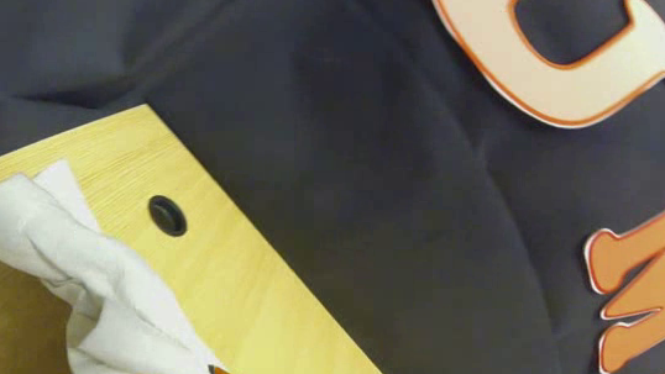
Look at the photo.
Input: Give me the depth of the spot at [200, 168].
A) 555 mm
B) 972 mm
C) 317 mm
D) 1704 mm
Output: A) 555 mm
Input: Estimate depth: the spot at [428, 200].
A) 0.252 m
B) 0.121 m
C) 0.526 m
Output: C) 0.526 m
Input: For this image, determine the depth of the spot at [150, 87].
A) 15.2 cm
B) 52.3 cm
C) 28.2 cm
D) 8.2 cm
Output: B) 52.3 cm
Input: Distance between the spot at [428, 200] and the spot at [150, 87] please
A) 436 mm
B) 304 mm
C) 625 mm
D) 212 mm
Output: A) 436 mm
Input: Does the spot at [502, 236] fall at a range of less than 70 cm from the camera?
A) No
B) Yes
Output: B) Yes
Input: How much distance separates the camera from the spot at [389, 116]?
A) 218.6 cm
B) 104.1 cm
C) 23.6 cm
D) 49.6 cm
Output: D) 49.6 cm
